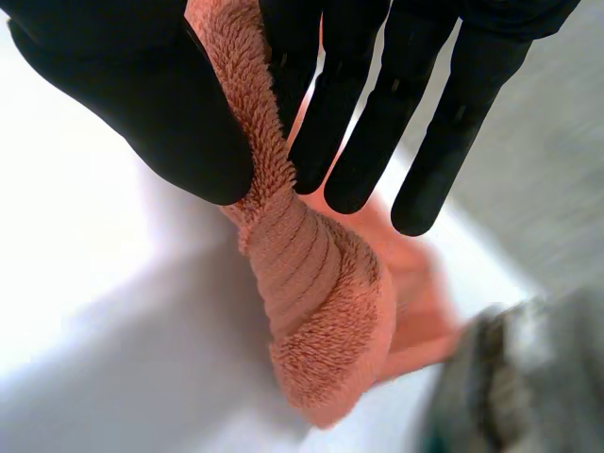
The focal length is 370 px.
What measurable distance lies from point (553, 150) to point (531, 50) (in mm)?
131

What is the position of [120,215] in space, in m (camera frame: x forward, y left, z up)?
(0.216, 0.104, 0.005)

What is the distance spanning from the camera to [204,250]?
0.23 metres

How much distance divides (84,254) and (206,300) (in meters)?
0.07

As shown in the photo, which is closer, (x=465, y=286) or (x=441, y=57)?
(x=465, y=286)

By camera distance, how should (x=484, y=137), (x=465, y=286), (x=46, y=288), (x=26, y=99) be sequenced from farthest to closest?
(x=484, y=137) > (x=465, y=286) > (x=26, y=99) > (x=46, y=288)

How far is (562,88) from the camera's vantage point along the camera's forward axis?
46.1 cm

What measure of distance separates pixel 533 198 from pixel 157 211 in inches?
19.55

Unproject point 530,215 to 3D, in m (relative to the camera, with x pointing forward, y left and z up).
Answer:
(0.515, -0.324, 0.011)

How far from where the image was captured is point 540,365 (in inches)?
8.16

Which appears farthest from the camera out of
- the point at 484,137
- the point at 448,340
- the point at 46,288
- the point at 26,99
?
the point at 484,137

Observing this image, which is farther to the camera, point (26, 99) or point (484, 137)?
point (484, 137)

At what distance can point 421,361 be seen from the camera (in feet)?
0.92

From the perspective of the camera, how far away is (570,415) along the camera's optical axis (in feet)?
0.56

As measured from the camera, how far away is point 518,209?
521 millimetres

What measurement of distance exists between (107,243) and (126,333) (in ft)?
0.17

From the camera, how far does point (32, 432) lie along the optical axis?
0.441ft

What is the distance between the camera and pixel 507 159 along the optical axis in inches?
20.24

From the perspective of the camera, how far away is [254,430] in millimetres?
180

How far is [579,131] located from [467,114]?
0.46 metres

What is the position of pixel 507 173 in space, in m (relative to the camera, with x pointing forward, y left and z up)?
(0.518, -0.292, 0.071)

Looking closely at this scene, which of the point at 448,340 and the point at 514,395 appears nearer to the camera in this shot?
the point at 514,395

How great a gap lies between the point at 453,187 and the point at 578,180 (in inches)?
6.08
